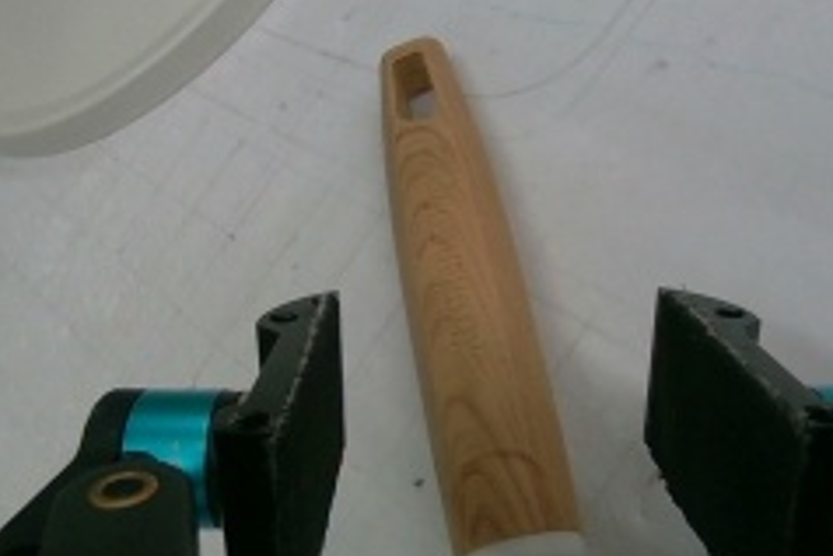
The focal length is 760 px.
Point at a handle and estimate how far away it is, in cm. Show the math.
Pixel: (477, 358)
Endpoints: (409, 319), (526, 295)
Size in the image = sqrt((526 - 409)**2 + (319 - 295)**2) = 119 px
Actual size ~ 2.2 cm
Distance = focal length * actual size / size in the image = 760 * 2.2 / 119 = 14.1 cm
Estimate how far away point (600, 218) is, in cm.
14.4
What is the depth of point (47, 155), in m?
0.25
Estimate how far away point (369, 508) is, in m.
0.15
